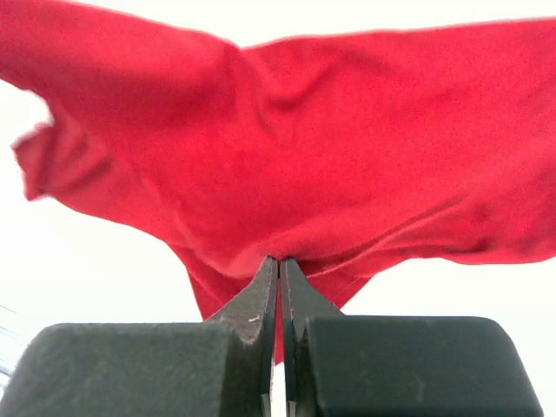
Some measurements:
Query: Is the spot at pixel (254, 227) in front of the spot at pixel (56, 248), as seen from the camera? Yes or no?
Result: yes
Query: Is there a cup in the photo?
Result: No, there is no cup in view.
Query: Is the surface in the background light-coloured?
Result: Yes
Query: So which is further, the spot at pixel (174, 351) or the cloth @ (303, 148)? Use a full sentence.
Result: Of the spot at pixel (174, 351) and the cloth @ (303, 148), the one farther from the camera is the cloth @ (303, 148).
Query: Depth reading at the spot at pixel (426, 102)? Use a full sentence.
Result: The spot at pixel (426, 102) is at a depth of 261mm.
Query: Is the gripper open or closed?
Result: The gripper is closed, or very nearly so, with its fingertips close together.
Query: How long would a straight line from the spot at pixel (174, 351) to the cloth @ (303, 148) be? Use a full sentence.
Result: Going straight from the spot at pixel (174, 351) to the cloth @ (303, 148) covers 255mm.
